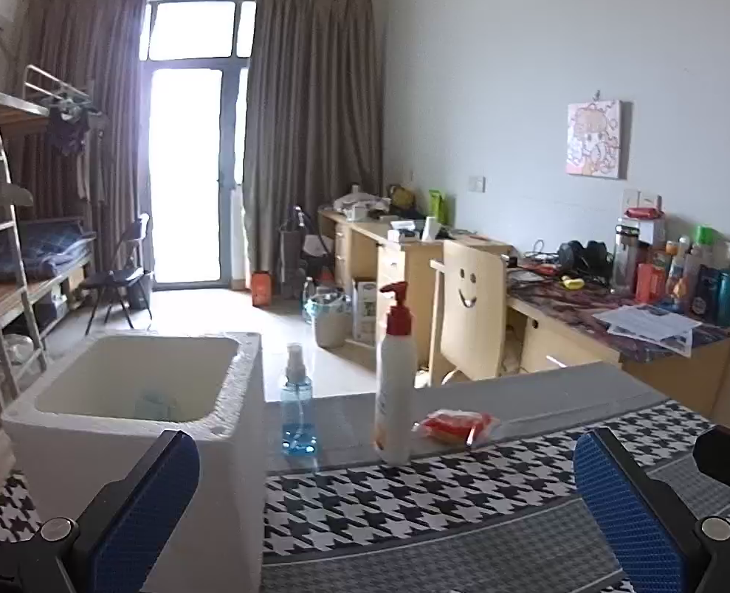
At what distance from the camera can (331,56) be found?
138.22 inches

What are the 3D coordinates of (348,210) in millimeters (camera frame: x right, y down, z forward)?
(-111, -580, 3042)

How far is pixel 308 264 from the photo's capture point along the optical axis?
10.880 ft

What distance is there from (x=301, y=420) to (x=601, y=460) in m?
0.42

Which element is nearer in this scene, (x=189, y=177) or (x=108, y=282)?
(x=108, y=282)

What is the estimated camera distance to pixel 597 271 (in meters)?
1.35

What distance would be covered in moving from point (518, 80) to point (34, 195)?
3.70 m

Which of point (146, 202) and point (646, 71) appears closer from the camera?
point (646, 71)

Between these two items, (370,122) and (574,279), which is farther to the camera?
(370,122)

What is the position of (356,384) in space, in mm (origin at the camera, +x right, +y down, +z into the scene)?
(-43, 449, 2291)

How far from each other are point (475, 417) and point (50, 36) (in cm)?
429.3

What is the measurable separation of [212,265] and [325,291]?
1486 millimetres

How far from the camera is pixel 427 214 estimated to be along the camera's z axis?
9.793 ft

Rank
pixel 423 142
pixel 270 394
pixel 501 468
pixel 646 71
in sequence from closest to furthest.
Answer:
pixel 501 468 → pixel 646 71 → pixel 270 394 → pixel 423 142

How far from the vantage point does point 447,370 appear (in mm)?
1650

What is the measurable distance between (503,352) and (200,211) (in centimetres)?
317.8

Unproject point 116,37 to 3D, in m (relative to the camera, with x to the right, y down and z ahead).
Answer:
(-2.080, -2.134, 2.909)

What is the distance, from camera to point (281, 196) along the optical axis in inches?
145.02

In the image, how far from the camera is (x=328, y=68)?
3.54 metres

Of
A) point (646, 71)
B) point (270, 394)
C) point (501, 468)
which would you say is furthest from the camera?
point (270, 394)

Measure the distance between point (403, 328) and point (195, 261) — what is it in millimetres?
3677

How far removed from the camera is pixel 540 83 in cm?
175.9

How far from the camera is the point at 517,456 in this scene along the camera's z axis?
481 millimetres
